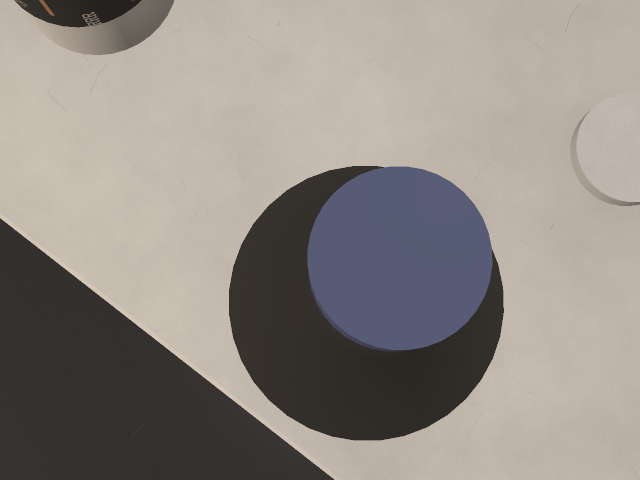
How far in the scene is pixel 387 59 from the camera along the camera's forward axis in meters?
0.48

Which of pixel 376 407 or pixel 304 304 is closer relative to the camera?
pixel 304 304

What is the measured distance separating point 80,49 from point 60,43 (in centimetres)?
1.0

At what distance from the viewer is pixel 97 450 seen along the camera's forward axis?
1118 mm

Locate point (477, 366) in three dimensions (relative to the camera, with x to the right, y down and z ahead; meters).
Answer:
(0.042, 0.033, 0.265)

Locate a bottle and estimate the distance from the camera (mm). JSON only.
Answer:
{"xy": [378, 290], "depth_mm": 162}

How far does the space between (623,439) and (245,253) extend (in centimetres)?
25.7

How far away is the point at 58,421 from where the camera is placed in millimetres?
1122

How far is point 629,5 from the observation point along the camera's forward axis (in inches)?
18.90

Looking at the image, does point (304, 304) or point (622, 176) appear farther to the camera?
point (622, 176)

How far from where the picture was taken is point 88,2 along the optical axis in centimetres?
41.2

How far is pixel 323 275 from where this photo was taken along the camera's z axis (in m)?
0.16

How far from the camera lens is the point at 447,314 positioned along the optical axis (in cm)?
16.1

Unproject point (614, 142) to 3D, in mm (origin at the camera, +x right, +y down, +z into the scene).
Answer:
(135, -45, 460)

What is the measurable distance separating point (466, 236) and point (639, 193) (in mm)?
319

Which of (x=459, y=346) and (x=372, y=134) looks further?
(x=372, y=134)

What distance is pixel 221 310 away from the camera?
46.2 centimetres

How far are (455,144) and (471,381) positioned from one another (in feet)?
0.72
